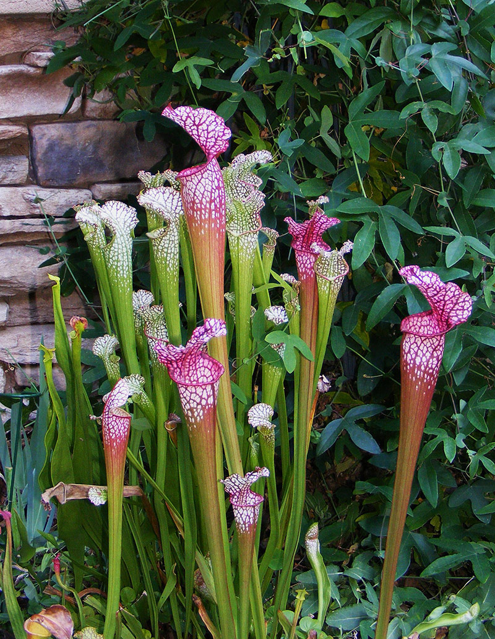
The depth of the pink pitcher plant at pixel column 307, row 332 is 3.9 ft.
The camera sees the curled leaf tip at pixel column 439, row 302 at a depth of 3.2 ft.
In the real scene, the curled leaf tip at pixel column 439, row 302 and the pink pitcher plant at pixel column 307, row 332 are separated by 0.8 ft, point to point.
A straight line from the surface at column 94, row 38 to the surface at column 380, row 231 would be 2.5 ft long.
When the surface at column 94, row 38 and the surface at column 119, row 231 are compared by distance to the camera, the closer is the surface at column 119, row 231.
Measured from the camera, the surface at column 471, row 198 is 4.4 ft away.
The straight-line distance between the surface at column 119, row 231 and the surface at column 471, row 198 is 2.0 ft.
The distance from the camera to the surface at column 380, row 231 comes out to 4.4 ft.
